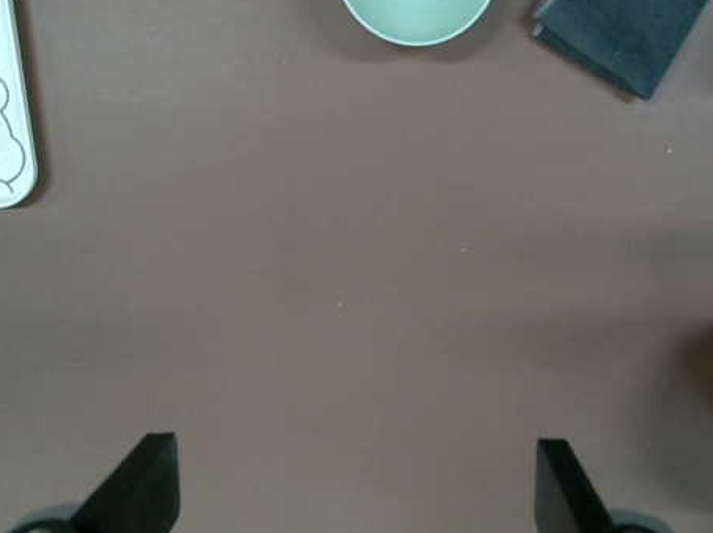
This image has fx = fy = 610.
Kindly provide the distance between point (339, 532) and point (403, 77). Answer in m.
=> 0.432 m
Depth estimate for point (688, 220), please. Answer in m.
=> 0.512 m
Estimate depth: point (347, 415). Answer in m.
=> 0.575 m
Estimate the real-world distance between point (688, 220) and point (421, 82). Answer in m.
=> 0.264 m
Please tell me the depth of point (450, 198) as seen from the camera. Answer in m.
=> 0.519 m
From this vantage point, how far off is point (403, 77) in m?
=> 0.495 m
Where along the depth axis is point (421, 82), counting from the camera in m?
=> 0.495 m
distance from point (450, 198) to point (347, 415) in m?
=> 0.223 m
